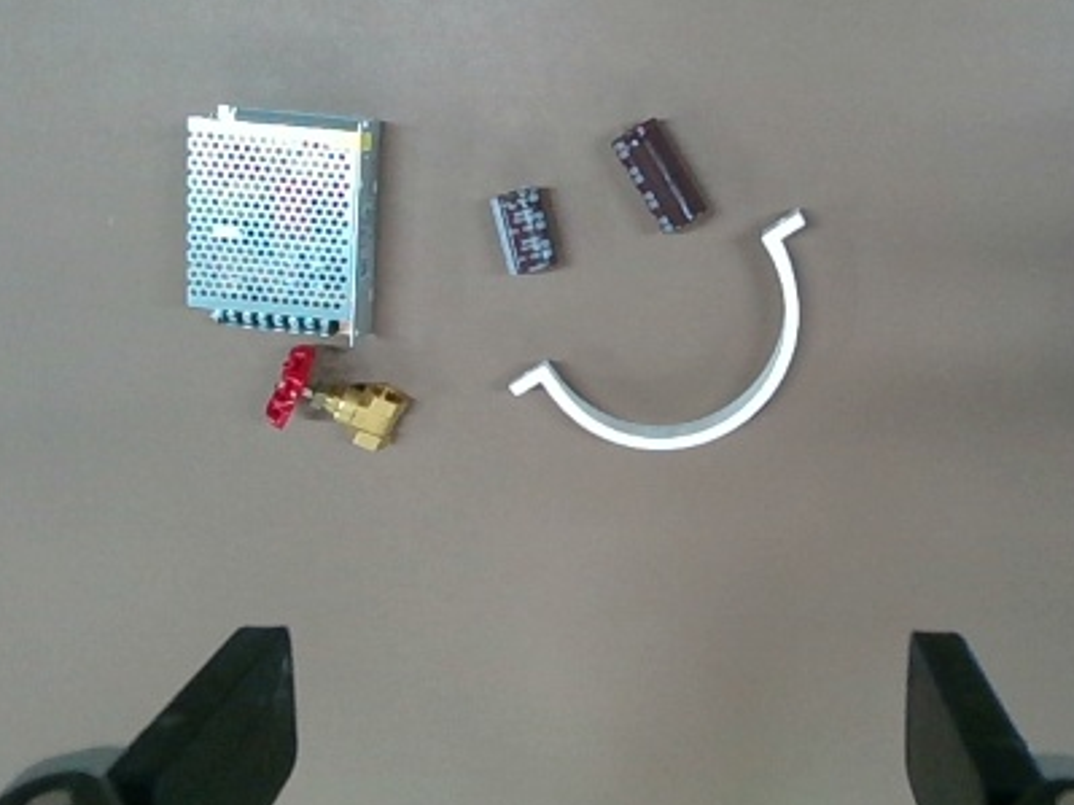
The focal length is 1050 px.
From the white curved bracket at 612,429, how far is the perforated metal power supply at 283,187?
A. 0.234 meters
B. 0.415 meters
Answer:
A
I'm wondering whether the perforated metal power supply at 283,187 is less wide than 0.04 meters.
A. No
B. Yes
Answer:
A
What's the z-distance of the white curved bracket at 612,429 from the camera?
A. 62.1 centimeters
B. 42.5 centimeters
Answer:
A
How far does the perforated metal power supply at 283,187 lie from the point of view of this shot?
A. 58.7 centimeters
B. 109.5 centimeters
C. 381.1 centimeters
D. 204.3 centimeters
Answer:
A
